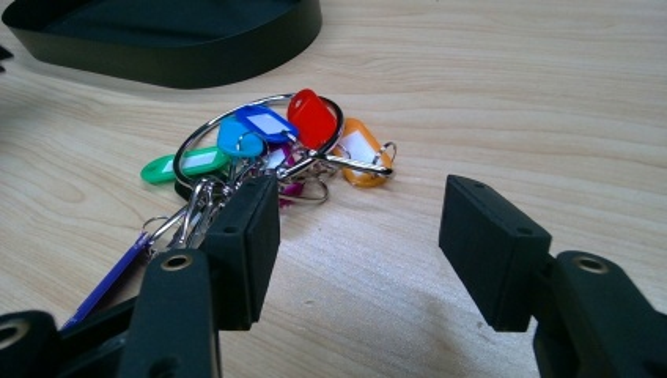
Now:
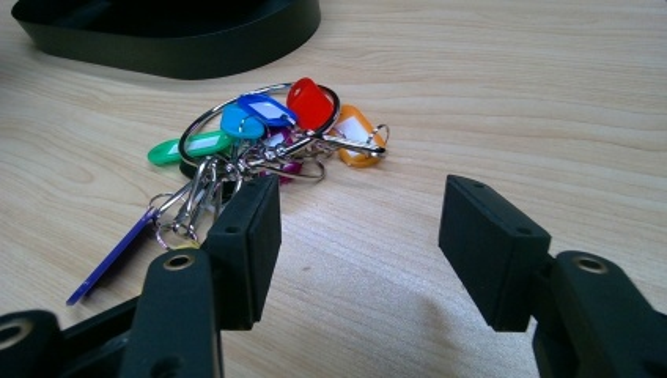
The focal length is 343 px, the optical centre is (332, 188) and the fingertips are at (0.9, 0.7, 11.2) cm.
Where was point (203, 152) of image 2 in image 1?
[199, 171]
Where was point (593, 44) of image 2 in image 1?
[610, 51]
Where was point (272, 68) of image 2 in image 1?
[272, 76]
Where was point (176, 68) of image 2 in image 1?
[173, 76]
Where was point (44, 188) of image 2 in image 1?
[33, 207]
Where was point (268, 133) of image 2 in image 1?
[267, 149]
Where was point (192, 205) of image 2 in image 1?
[188, 229]
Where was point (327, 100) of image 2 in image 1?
[330, 113]
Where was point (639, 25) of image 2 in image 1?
[658, 30]
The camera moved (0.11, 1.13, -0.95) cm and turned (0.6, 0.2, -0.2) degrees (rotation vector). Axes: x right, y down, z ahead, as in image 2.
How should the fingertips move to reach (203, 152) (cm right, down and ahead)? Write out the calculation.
Same point in image 1: (199, 171)
Lens distortion: small
With the camera's turn undone = (199, 171) rotated by (-0.6, -0.2, 0.2) degrees = (198, 174)
Parallax in y = 174 - 152 = 22 px
Pixels from centre = 174 - 188 = -14 px
Depth = (focal length * move down - pixels from centre * move ahead) / parallax = (343 * 1.13 - (-14) * (-0.95)) / 22 = (387.59 - 13.3) / 22 = 374.29 / 22 = 17.0 cm
Right of the camera = (x - centre x) * depth / focal length = (203 - 332) * 17.0 / 343 = -6.4 cm
Down from the camera = (y - centre y) * depth / focal length = (152 - 188) * 17.0 / 343 = -1.8 cm
Offset = (right, down, depth) - fingertips = (-6.4, -1.8, 17.0) - (0.9, 0.7, 11.2) = (-7.3, -2.5, 5.8) cm
If I closed now, would that point be between the fingertips? no
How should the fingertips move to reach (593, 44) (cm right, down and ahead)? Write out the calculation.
Same point in image 1: (610, 51)
Lens distortion: small
With the camera's turn undone = (610, 51) rotated by (-0.6, -0.2, 0.2) degrees = (607, 56)
Parallax in x = 607 - 593 = 14 px
Pixels from centre = 607 - 332 = 275 px
Depth = (focal length * move right - pixels from centre * move ahead) / parallax = (343 * 0.11 - 275 * (-0.95)) / 14 = (37.73 - (-261.25)) / 14 = 298.98 / 14 = 21.4 cm
Right of the camera ≈ 16.5 cm
Down from the camera ≈ -9.1 cm
Offset = (right, down, depth) - fingertips = (16.5, -9.1, 21.4) - (0.9, 0.7, 11.2) = (15.6, -9.8, 10.2) cm
If I closed now, would that point be between the fingertips? no
